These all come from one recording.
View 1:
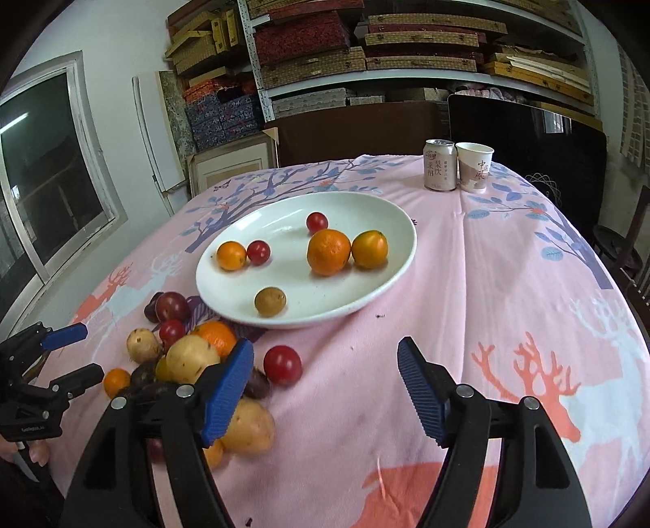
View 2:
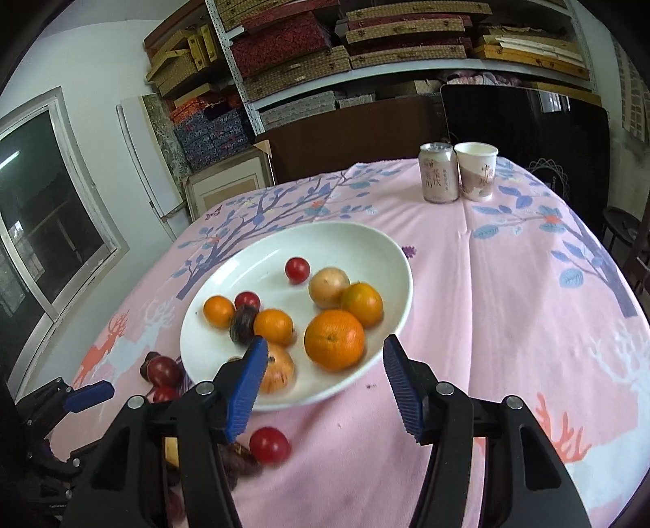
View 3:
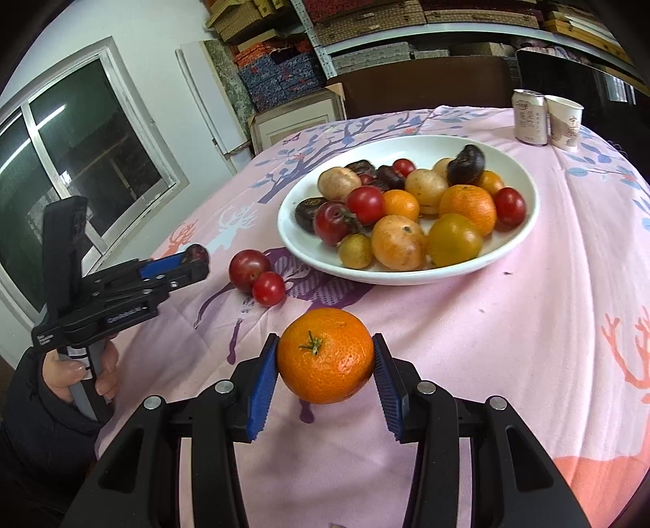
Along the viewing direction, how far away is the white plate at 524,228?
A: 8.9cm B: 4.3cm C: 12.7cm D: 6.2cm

C

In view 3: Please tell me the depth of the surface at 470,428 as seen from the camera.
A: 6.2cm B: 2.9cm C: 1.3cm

A

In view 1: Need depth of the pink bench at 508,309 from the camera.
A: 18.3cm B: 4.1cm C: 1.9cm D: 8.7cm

A

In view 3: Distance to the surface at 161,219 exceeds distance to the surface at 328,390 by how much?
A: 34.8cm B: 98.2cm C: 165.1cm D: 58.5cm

B

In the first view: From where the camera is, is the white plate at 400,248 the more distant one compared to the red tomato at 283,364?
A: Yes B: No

A

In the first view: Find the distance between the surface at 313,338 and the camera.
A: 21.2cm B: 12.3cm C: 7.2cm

A

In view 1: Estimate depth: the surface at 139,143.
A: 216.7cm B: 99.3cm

B

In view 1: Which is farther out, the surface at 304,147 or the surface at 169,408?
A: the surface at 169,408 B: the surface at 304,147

B

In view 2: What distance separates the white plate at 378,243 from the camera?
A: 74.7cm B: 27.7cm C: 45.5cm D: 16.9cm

B

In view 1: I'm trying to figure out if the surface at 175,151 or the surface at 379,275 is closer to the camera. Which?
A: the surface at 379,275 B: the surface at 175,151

A

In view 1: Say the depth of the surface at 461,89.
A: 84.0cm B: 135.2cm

A

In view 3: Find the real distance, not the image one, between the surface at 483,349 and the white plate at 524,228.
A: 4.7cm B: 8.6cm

B

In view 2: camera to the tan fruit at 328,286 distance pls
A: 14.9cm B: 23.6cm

B

